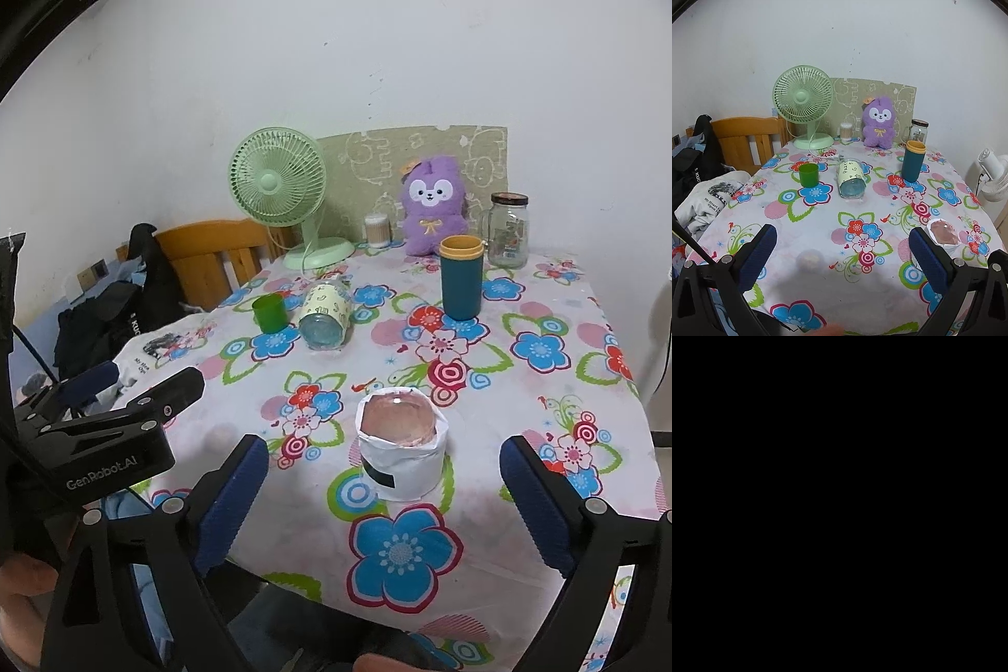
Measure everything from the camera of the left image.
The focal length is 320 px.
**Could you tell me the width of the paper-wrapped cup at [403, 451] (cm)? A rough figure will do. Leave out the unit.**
6

